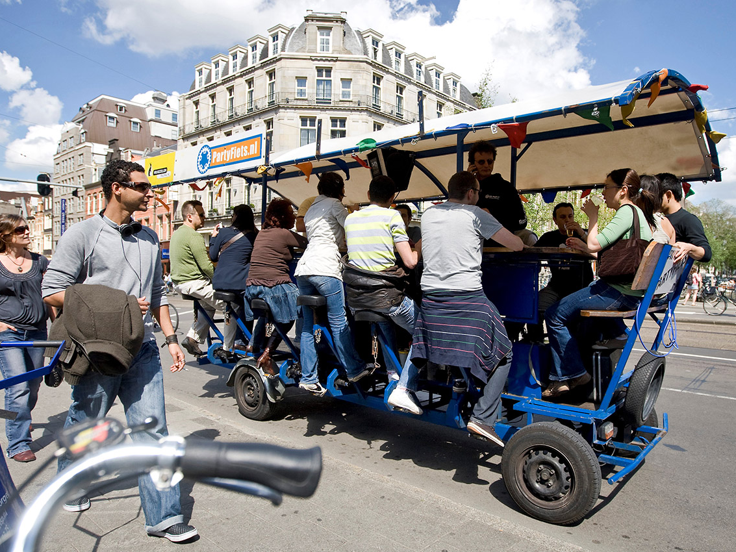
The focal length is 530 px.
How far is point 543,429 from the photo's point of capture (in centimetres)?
346

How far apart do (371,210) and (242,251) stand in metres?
2.08

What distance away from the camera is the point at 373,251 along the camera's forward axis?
4.37m

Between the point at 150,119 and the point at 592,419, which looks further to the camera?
the point at 150,119

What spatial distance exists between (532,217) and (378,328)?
1525 cm

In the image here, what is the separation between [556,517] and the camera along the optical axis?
11.1 feet

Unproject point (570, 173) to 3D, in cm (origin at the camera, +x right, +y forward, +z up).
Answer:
(244, 641, 124)

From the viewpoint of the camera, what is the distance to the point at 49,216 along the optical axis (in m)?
72.0

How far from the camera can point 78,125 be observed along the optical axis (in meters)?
69.1

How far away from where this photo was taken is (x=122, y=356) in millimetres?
2847

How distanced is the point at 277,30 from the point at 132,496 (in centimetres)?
4366

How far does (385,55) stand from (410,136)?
42.4m

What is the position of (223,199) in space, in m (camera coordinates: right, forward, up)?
(-11.73, 42.74, 6.23)

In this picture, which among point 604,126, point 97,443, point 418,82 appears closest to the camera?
point 97,443

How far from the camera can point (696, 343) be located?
1144cm

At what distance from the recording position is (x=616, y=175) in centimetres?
376

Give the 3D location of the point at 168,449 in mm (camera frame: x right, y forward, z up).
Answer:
(-440, 1165, -384)

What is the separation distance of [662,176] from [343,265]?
9.14 ft

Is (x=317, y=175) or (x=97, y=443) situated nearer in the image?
(x=97, y=443)

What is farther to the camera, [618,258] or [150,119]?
[150,119]

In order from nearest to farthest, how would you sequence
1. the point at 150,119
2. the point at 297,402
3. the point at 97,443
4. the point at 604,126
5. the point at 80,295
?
the point at 97,443, the point at 80,295, the point at 604,126, the point at 297,402, the point at 150,119

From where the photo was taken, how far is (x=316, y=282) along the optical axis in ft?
15.9

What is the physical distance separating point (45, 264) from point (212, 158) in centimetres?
234
